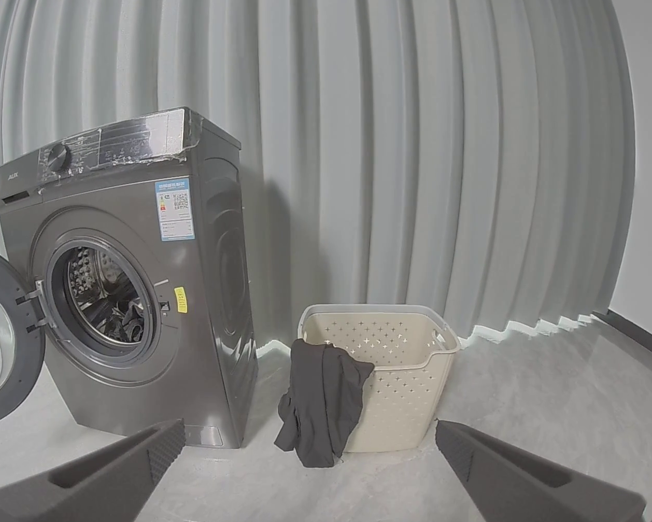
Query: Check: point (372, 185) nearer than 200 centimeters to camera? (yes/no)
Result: Yes
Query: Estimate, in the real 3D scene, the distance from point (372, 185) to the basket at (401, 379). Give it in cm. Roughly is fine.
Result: 75 centimeters
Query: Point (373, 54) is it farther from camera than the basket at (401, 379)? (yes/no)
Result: Yes
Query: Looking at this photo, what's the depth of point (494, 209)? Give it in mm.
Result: 1069 millimeters
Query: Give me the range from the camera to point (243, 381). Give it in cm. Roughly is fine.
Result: 74 centimeters
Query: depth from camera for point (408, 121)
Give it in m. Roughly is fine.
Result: 0.95 meters
